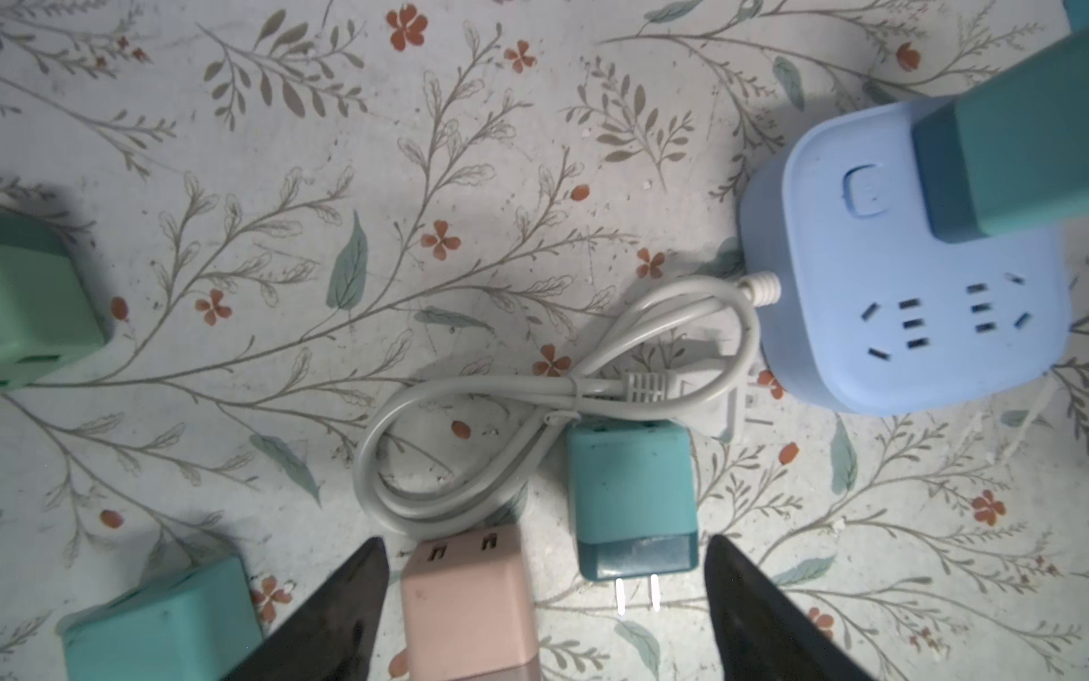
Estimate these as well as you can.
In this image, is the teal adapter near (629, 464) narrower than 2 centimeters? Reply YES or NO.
NO.
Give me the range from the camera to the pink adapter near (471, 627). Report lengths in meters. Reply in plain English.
The distance between the lens and the pink adapter near (471, 627) is 0.121 meters.
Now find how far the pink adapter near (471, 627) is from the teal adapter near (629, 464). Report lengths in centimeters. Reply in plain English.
From the teal adapter near (629, 464) to the pink adapter near (471, 627) it is 7.0 centimeters.
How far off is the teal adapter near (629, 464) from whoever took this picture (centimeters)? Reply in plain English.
The teal adapter near (629, 464) sits 12.7 centimeters from the camera.
